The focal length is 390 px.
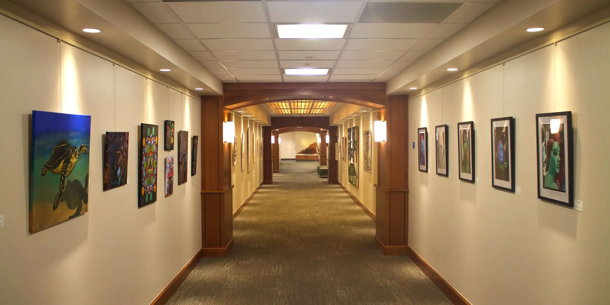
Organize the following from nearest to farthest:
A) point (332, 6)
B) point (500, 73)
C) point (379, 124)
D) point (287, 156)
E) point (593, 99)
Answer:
point (593, 99)
point (332, 6)
point (500, 73)
point (379, 124)
point (287, 156)

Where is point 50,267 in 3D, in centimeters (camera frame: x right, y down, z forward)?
(-171, 77, 261)

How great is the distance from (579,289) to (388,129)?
433cm

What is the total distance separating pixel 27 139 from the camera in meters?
2.39

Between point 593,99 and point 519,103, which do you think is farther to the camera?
point 519,103

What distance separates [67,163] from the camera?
2723 mm

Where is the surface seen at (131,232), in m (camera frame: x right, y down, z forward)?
(-1.74, 0.80, 3.91)

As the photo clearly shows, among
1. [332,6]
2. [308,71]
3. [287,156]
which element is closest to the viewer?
[332,6]

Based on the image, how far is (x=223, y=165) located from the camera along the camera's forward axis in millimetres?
6695

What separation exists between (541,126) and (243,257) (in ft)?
16.8

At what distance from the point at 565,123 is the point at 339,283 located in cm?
371

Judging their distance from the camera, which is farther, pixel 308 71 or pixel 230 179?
pixel 230 179

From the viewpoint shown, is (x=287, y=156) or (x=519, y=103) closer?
(x=519, y=103)

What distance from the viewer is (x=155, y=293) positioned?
457 cm

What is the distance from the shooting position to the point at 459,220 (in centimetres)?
473

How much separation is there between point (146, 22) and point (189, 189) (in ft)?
10.3

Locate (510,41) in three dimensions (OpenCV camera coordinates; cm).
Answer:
(170, -92, 323)

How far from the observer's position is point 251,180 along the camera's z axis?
14.0 metres

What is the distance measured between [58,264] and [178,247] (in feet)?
9.23

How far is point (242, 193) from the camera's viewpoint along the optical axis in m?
11.6

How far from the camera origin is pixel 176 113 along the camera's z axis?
5312 mm

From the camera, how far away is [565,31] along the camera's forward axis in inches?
110

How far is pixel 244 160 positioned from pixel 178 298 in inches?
273
